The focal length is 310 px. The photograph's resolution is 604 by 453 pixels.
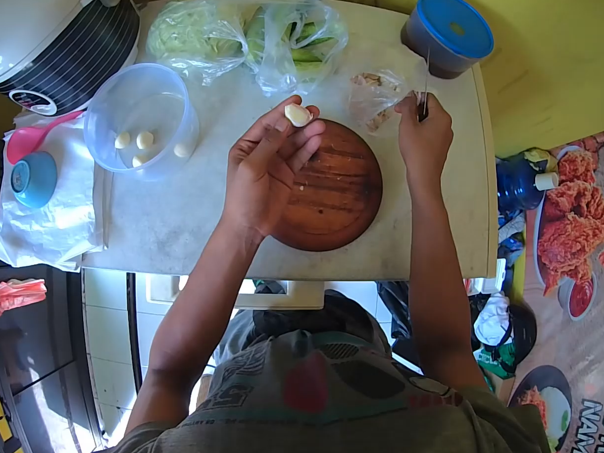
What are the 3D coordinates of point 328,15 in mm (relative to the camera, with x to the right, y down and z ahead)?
(42, -310, 369)

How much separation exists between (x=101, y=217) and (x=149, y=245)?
0.312 feet

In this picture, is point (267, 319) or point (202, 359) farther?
point (267, 319)

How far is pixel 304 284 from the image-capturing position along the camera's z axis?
461 millimetres

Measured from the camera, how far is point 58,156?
382mm

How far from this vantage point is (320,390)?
0.234 metres

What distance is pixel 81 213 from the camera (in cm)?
38.0

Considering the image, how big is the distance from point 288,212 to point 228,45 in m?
0.258

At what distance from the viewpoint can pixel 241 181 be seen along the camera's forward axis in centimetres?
28.5

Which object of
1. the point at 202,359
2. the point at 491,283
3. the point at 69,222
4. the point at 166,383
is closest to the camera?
the point at 166,383

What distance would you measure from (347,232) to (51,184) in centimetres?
49.3

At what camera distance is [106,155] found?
0.383 m

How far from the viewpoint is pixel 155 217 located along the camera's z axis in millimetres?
412

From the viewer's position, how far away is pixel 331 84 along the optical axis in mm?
420

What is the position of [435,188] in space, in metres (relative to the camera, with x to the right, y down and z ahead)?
(0.158, -0.045, 0.333)

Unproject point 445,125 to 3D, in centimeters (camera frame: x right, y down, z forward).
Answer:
(17.4, -12.3, 32.5)

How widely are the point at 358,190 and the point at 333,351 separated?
0.718 ft

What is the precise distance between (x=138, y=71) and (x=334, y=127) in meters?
0.335

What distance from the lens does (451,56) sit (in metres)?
0.422

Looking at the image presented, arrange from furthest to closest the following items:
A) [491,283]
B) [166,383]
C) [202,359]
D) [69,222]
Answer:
1. [491,283]
2. [69,222]
3. [202,359]
4. [166,383]

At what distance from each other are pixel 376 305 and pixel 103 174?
1240mm

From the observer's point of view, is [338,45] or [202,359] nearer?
[202,359]

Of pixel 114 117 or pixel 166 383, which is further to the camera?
pixel 114 117
